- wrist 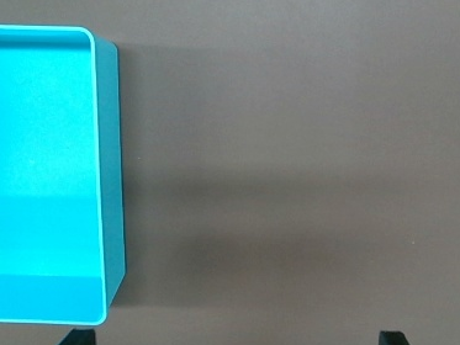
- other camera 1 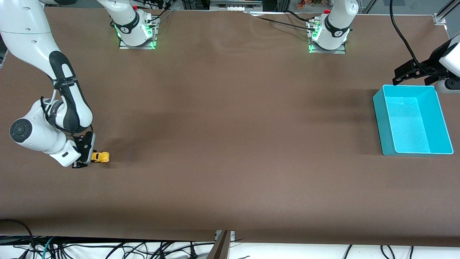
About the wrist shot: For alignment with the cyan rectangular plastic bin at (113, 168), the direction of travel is left.
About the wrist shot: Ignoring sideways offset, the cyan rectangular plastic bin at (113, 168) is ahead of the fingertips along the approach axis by 15 inches.
